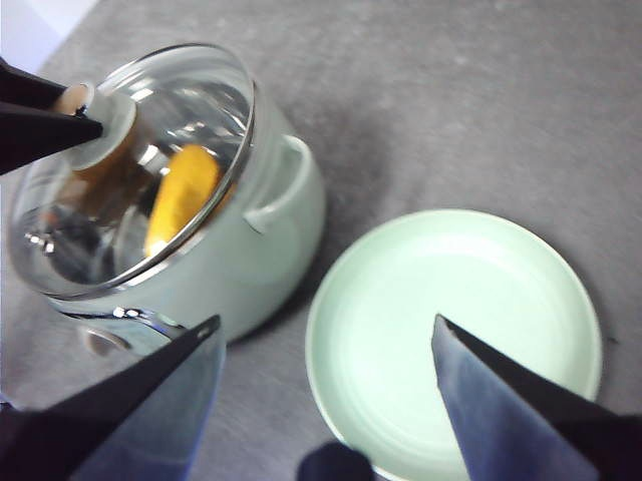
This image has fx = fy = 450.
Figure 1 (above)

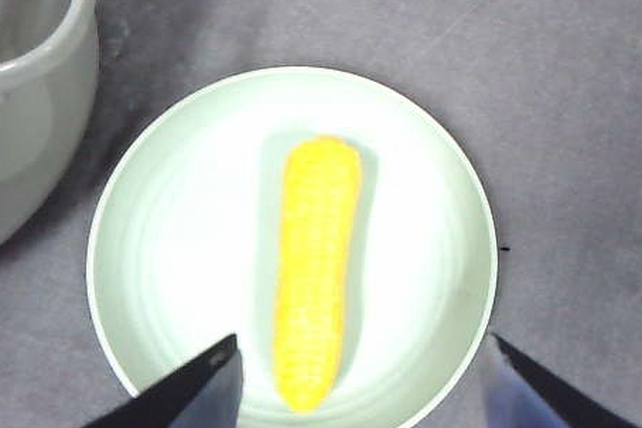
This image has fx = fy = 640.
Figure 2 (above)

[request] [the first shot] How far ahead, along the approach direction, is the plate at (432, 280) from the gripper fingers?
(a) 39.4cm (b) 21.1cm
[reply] b
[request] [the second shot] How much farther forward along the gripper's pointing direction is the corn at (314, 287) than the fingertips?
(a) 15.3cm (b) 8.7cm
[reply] a
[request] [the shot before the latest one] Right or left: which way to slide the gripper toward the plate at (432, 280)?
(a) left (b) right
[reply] b
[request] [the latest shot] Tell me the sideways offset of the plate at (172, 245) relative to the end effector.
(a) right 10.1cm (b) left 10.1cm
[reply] b
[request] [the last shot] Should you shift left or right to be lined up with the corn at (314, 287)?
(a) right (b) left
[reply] b
